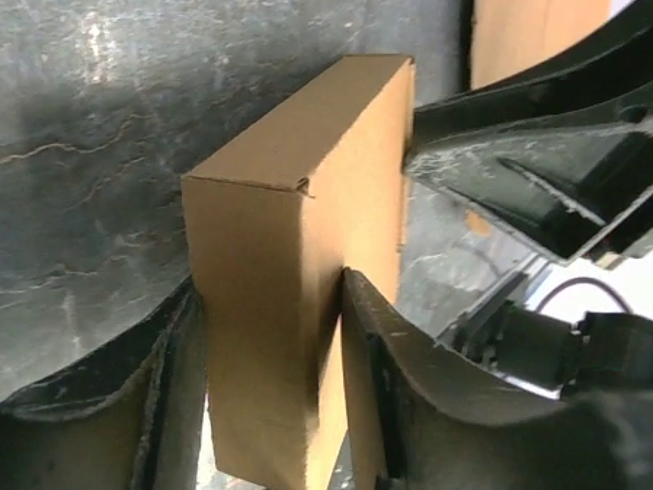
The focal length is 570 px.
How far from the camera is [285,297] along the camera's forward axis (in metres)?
0.115

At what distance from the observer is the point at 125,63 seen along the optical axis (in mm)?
134

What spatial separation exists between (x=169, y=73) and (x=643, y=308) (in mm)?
770

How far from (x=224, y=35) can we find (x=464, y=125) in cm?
11.5

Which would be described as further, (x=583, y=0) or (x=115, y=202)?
(x=583, y=0)

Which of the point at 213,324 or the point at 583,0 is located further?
the point at 583,0

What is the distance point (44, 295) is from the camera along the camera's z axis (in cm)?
13.2

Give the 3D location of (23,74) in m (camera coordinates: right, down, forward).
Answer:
(-0.064, -0.036, 0.113)

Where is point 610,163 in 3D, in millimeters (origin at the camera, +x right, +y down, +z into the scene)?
(107, -31, 222)

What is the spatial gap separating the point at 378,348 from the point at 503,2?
0.319 meters

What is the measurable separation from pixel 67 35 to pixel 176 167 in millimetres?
49

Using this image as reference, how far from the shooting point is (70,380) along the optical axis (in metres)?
0.077

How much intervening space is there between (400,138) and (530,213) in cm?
6.8

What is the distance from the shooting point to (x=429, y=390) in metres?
0.074

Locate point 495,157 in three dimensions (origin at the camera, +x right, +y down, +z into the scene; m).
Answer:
(0.063, -0.033, 0.216)

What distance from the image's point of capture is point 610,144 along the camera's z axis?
21.5cm

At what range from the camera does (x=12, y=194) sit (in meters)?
0.118

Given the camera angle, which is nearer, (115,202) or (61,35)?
(61,35)

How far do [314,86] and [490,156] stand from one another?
0.079 meters

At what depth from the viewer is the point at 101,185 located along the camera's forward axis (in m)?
0.138

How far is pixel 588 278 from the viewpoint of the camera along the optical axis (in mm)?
767

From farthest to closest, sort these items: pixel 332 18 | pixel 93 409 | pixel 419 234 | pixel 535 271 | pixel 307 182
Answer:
pixel 535 271, pixel 419 234, pixel 332 18, pixel 307 182, pixel 93 409

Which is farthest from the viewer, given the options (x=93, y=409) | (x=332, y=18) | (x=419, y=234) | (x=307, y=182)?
(x=419, y=234)
